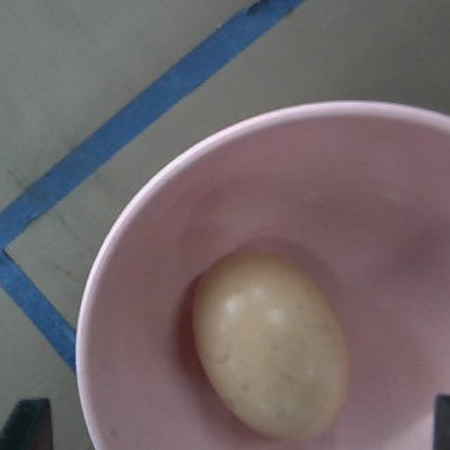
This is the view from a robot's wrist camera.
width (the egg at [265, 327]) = 4 cm
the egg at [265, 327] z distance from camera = 18 cm
